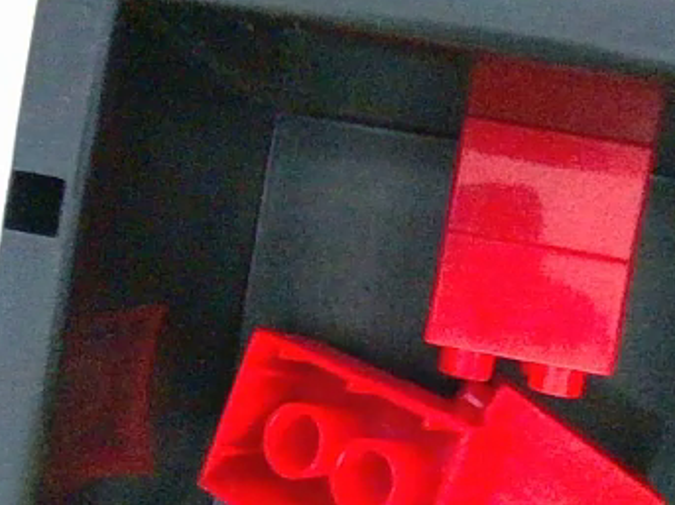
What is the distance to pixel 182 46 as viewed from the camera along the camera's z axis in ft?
0.359

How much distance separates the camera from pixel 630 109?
0.100 m

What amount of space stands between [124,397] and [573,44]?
0.260 ft

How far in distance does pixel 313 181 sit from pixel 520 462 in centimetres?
7.1

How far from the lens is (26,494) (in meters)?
0.094

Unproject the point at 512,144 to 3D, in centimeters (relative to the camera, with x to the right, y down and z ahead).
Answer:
(2.9, -1.8, 12.6)

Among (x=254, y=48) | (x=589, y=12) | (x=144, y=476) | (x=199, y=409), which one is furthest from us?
(x=199, y=409)

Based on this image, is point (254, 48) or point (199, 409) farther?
point (199, 409)

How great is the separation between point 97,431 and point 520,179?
75mm

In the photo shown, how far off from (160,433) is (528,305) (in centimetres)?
6.6

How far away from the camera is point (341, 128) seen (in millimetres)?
163

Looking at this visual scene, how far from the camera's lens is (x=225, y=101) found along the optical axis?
13.4 centimetres

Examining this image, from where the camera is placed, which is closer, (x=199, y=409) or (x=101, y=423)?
(x=101, y=423)

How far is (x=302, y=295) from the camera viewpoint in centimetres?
16.5

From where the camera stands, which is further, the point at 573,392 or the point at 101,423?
the point at 573,392

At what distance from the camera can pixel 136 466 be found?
0.410 feet

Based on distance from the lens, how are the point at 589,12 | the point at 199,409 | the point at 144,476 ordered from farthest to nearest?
1. the point at 199,409
2. the point at 144,476
3. the point at 589,12

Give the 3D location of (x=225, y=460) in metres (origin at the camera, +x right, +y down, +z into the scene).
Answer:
(-0.021, 0.039, 0.146)

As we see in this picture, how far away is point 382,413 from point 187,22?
76mm

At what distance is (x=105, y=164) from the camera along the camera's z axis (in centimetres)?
9.6

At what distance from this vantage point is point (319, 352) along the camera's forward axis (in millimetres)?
145

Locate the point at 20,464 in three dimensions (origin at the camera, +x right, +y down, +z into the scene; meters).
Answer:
(-0.038, 0.025, 0.094)

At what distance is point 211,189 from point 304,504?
5.9cm
